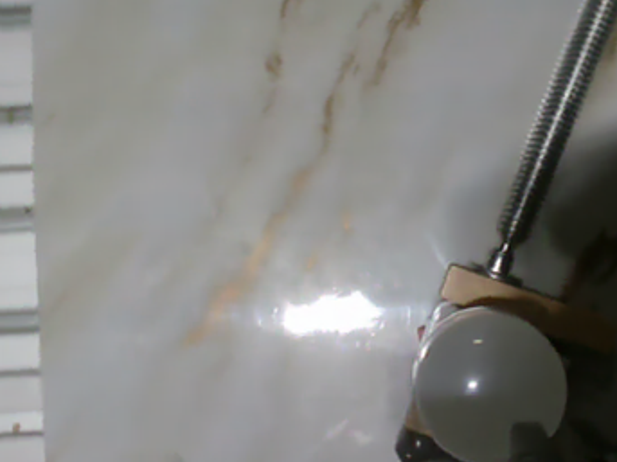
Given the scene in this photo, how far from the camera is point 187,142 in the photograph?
0.379m

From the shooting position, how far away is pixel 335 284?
366 mm

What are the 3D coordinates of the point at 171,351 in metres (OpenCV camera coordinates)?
(-0.060, 0.054, 0.373)

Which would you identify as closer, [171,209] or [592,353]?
[592,353]

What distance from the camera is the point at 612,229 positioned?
0.353m

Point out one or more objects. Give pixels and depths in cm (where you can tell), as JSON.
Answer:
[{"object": "block", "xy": [527, 310]}, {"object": "bulb", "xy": [490, 382], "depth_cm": 24.6}]

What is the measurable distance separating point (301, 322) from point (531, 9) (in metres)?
0.176

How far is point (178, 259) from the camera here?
0.376 meters

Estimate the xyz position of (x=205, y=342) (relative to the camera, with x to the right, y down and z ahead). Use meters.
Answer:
(-0.045, 0.050, 0.372)

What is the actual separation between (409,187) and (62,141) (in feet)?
0.516

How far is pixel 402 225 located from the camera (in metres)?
0.364

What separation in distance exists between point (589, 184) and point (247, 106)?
15.8cm

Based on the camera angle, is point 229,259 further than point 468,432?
Yes

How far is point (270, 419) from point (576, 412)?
13.7 centimetres

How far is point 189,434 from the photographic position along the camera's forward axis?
1.214ft

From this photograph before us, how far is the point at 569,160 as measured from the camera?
0.357 m

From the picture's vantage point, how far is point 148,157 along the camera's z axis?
1.249ft
